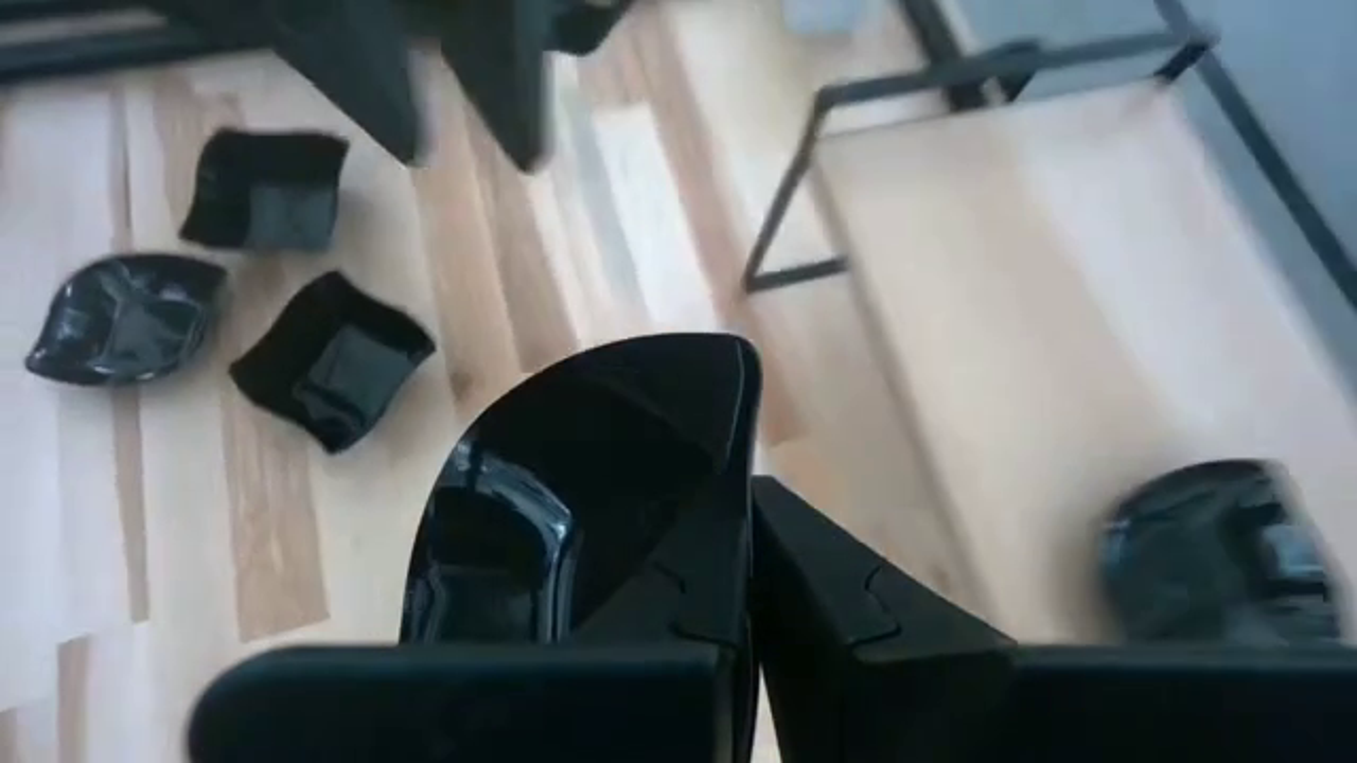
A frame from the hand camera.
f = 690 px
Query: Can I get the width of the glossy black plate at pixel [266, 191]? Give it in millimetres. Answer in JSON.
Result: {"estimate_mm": 82}
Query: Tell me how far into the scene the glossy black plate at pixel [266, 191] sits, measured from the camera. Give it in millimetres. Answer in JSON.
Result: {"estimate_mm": 422}
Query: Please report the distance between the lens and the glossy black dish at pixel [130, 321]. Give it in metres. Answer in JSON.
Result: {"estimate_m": 0.39}
